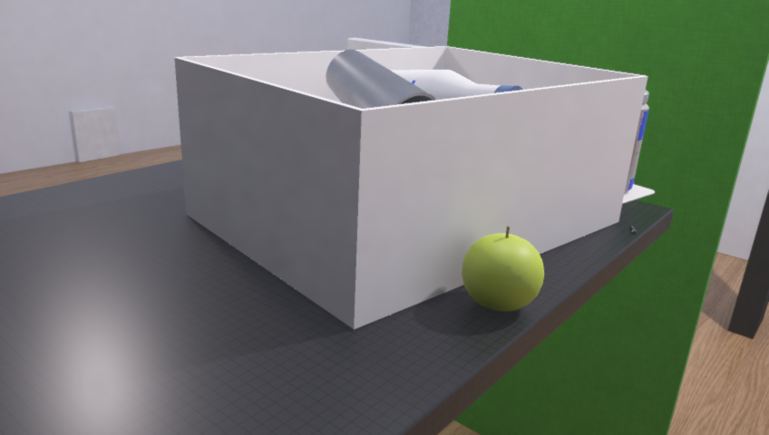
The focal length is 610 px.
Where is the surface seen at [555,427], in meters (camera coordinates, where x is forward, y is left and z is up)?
(1.403, -0.393, -0.483)

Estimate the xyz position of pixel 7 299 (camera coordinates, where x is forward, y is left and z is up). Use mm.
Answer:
(490, 303, -66)

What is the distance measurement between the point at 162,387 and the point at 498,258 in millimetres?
261

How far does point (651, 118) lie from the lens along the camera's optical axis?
1100mm

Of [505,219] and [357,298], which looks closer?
[357,298]

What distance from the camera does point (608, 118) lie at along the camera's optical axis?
0.63m

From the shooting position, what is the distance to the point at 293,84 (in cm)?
71.4

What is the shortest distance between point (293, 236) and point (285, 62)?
271 millimetres

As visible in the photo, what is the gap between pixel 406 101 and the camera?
599 millimetres

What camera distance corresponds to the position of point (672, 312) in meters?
1.16

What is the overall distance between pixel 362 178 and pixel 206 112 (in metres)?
0.23

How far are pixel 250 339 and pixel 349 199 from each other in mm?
128

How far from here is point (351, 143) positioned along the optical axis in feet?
1.40

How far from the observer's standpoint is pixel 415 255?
493mm

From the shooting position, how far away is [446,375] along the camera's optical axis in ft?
1.39

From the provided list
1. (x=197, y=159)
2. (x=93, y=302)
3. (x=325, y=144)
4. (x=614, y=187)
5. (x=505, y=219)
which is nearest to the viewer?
(x=325, y=144)

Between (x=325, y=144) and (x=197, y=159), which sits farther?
(x=197, y=159)

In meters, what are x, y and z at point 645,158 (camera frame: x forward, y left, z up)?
(1.125, -0.481, 0.110)

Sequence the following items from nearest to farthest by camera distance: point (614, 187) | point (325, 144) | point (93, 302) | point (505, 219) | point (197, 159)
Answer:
point (325, 144) < point (93, 302) < point (505, 219) < point (197, 159) < point (614, 187)

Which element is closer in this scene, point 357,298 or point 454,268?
point 357,298

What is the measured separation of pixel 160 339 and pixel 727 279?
2581mm

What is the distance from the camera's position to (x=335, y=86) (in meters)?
0.60

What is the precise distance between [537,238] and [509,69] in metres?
0.28
